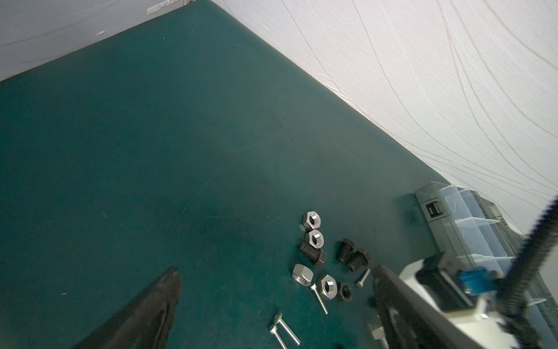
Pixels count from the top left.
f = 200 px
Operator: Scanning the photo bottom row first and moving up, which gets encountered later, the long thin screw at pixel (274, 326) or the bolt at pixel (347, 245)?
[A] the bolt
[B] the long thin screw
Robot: [A] the bolt
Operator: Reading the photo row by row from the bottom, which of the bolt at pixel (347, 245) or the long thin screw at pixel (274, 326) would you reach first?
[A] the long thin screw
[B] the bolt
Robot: [A] the long thin screw
